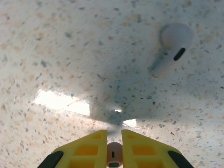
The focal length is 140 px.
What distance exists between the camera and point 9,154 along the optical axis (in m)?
0.123

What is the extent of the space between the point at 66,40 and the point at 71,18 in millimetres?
13

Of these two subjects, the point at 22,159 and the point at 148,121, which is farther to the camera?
the point at 22,159

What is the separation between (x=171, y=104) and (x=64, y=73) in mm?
79

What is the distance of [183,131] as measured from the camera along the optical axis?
0.106 meters

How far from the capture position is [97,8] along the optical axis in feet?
0.263

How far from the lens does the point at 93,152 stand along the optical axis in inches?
2.82

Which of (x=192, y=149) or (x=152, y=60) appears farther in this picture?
(x=192, y=149)

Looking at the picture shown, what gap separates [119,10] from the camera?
0.263 feet

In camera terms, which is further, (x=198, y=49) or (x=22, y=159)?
(x=22, y=159)

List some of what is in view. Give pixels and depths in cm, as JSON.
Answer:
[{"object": "pale earbud", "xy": [171, 47], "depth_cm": 8.0}, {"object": "pinkish-beige earbud", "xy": [114, 156], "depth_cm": 8.7}]

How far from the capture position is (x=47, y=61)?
9.3 centimetres

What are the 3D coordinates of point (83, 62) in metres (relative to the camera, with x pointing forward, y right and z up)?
(0.092, -0.019, 0.015)

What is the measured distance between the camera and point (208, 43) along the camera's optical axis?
0.084m

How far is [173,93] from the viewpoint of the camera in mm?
96

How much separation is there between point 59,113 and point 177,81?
9.0 cm

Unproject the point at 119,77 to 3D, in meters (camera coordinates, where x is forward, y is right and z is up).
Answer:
(0.094, 0.005, 0.006)

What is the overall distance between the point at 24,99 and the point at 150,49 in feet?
0.324
